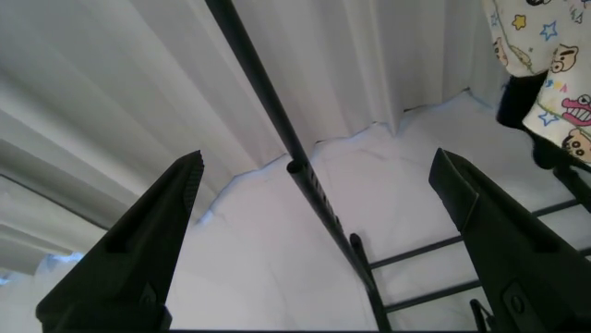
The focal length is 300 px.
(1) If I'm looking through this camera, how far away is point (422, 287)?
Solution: About 0.954 metres.
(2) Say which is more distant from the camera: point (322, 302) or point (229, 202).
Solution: Point (229, 202).
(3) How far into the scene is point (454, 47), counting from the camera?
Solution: About 1.129 metres.
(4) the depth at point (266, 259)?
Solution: About 1.166 metres.
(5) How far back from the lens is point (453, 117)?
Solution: About 1.247 metres.
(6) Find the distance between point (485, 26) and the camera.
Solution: About 1.016 metres.
